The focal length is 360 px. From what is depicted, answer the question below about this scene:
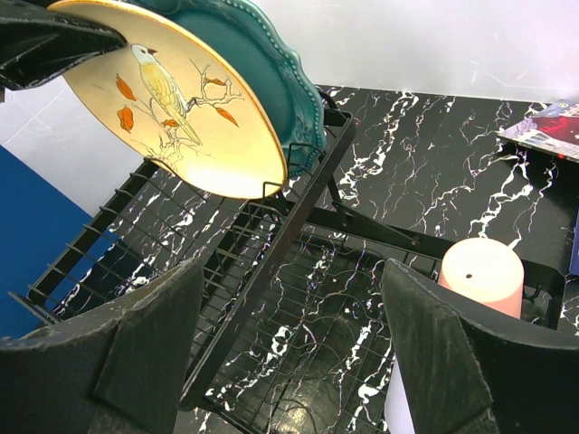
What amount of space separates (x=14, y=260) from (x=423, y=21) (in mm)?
768

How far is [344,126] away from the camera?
306 millimetres

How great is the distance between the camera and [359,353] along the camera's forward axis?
1.409 feet

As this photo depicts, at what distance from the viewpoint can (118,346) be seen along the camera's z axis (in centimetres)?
8.0

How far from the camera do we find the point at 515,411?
0.202 ft

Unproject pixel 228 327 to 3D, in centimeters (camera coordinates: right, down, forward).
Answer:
(-4.2, 6.9, 22.8)

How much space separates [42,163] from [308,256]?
551 mm

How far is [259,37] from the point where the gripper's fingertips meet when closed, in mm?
171

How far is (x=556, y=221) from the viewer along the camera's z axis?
447 mm

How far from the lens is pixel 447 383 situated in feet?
0.279

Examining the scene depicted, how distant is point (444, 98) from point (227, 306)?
0.527 meters

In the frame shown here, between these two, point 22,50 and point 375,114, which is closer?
point 22,50

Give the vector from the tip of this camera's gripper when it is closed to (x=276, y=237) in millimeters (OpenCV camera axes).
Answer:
(-10, -7, 107)

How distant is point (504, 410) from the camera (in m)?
0.064

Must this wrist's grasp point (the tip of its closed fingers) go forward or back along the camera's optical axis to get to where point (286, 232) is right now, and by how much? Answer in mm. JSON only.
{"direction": "forward", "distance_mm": 109}

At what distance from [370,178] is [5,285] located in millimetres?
622

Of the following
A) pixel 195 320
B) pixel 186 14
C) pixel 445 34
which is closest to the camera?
pixel 195 320

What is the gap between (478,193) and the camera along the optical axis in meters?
0.506

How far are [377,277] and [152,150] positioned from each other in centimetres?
32.1

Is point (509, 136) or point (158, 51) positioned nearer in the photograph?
point (158, 51)

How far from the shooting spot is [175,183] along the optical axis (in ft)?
2.459

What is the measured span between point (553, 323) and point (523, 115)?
35.0 centimetres

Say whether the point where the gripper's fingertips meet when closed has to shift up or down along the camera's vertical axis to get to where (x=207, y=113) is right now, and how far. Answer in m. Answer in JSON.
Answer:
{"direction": "up", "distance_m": 0.103}

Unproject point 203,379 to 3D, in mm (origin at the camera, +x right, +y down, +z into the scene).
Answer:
(-56, 99, 219)

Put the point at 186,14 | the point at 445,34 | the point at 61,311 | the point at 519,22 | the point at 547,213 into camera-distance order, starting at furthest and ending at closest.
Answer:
the point at 61,311 → the point at 445,34 → the point at 519,22 → the point at 547,213 → the point at 186,14

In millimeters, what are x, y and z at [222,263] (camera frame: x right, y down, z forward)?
(-109, 65, 543)

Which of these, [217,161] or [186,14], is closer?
[186,14]
